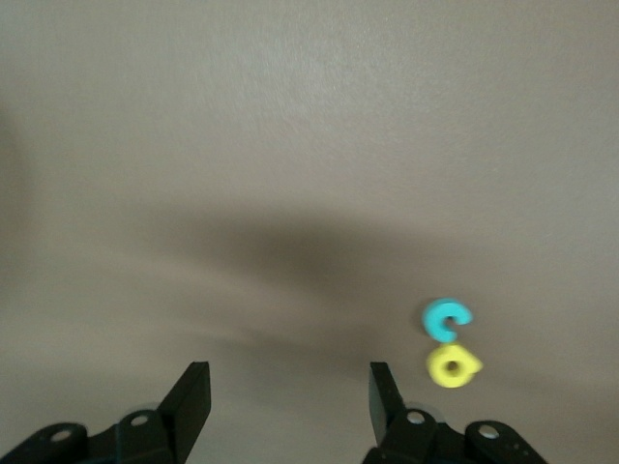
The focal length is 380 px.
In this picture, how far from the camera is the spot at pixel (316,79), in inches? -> I'd estimate 7.7 inches.
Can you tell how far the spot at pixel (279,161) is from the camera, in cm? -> 20.5 centimeters.
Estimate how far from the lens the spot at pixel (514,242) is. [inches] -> Maybe 8.4 inches.
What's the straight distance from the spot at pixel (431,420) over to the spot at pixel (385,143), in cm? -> About 14.0 centimeters apart.
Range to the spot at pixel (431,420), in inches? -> Looks like 4.4 inches.
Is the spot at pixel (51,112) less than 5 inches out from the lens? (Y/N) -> N
